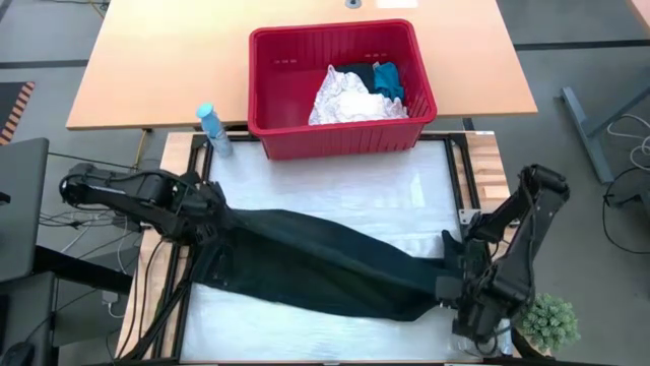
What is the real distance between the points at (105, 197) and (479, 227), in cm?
95.8
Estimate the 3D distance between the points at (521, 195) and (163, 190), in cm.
76.7
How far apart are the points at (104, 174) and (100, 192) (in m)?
0.135
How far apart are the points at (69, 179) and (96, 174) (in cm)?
5.8
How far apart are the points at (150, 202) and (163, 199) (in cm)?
2.5
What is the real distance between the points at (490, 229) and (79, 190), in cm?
99.9
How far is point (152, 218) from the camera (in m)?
0.860
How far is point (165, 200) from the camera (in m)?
0.628
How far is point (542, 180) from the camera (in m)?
0.675
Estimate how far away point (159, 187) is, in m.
0.621
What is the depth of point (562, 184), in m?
0.666
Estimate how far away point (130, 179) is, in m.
0.639
